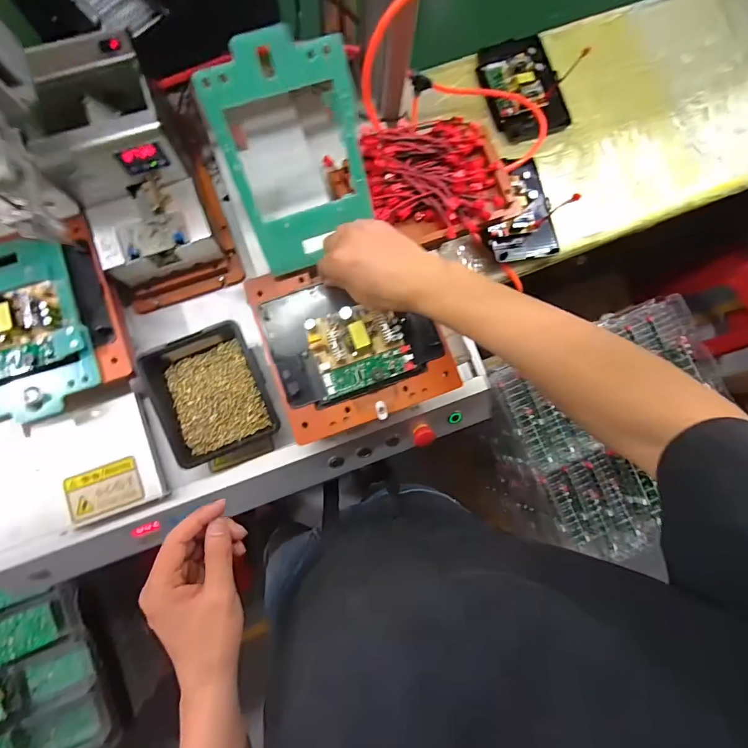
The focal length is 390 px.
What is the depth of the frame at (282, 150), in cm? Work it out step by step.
Edges: (244, 33), (314, 266)
Real size ≈ 24.0 cm
Apparent size = √((314 - 244)² + (266 - 33)²) = 243 px
Distance from the camera = focal length · real size / apparent size = 390 · 24.0 / 243 = 38.5 cm
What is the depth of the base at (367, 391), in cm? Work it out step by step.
Edges: (276, 384), (439, 329)
Real size ≈ 19.2 cm
Apparent size = √((439 - 276)² + (384 - 329)²) = 172 px
Distance from the camera = focal length · real size / apparent size = 390 · 19.2 / 172 = 43.5 cm
